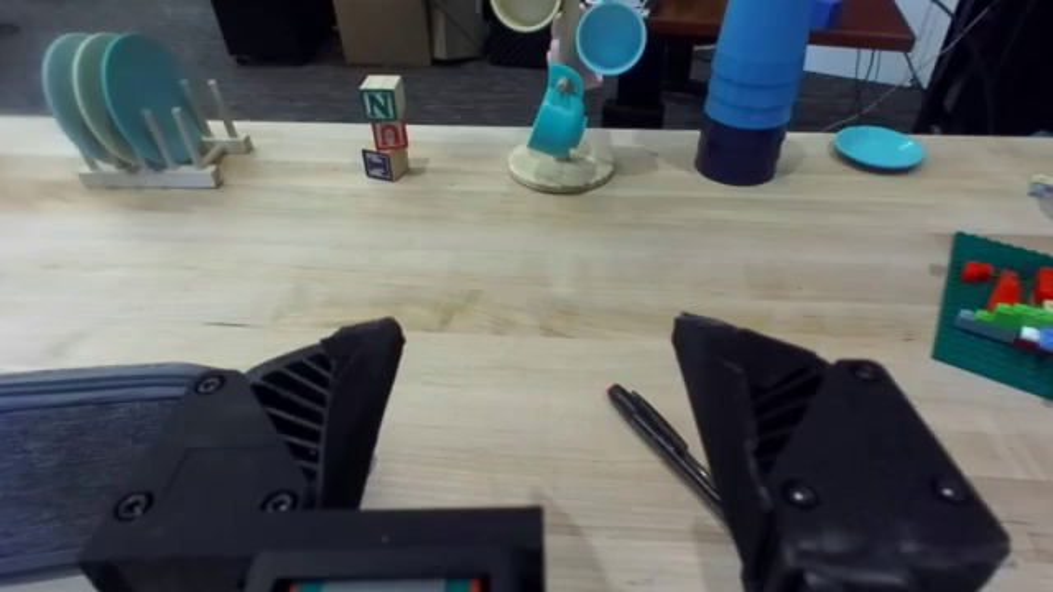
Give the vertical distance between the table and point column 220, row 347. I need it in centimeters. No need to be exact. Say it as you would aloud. Zero centimetres
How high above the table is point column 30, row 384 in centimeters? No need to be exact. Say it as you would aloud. Nine centimetres
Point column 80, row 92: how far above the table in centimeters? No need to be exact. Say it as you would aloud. Nine centimetres
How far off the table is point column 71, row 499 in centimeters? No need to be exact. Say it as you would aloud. Five centimetres
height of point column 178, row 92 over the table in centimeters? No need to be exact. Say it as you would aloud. Six centimetres
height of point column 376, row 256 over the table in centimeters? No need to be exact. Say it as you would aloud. Zero centimetres
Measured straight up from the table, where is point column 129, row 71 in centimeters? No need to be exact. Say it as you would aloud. Ten centimetres
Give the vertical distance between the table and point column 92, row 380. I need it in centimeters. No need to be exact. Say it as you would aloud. Nine centimetres
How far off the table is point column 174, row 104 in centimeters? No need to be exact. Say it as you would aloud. Six centimetres
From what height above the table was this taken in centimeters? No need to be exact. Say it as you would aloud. Twenty-eight centimetres
